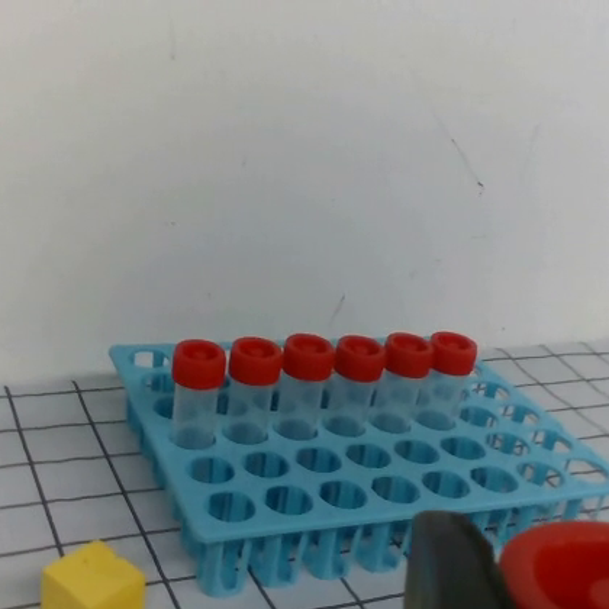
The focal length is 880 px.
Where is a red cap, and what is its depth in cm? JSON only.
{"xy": [255, 363], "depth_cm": 50.8}
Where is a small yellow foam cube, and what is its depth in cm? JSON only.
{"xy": [90, 587], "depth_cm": 42.9}
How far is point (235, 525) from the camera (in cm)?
46.2
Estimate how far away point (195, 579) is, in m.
0.504
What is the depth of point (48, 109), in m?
0.582
